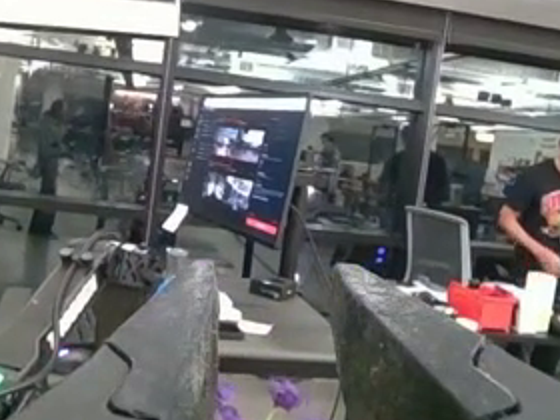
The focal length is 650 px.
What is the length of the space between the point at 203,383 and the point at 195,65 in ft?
11.716

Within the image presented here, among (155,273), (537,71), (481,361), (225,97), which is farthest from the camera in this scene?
(537,71)

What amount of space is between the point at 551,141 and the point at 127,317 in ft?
12.361

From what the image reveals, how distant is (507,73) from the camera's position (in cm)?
388.9

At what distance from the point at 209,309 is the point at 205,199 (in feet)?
4.993

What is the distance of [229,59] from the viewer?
3560 millimetres

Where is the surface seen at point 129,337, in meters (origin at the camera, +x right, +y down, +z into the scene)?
(-0.018, 0.015, 0.075)

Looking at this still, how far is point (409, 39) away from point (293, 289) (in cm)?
240.7

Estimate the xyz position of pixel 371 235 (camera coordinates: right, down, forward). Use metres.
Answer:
(0.506, 0.138, 3.777)

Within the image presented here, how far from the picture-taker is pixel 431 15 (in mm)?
3749

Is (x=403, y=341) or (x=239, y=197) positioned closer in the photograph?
(x=403, y=341)

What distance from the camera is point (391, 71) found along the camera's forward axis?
3754 mm

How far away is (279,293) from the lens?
1737 mm

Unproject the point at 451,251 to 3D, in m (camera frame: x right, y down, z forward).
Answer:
(0.810, 0.193, 3.220)

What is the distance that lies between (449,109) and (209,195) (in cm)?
259.6

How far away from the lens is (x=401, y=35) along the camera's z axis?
3727mm

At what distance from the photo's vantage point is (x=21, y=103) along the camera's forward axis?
337.9 centimetres

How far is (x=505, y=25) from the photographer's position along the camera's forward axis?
3.849m

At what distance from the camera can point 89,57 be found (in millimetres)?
3414

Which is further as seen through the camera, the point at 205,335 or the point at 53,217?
the point at 53,217

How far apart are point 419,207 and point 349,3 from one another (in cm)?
119.9

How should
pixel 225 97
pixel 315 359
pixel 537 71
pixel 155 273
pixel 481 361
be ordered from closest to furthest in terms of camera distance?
pixel 481 361, pixel 155 273, pixel 315 359, pixel 225 97, pixel 537 71

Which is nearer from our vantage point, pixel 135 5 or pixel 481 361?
pixel 481 361
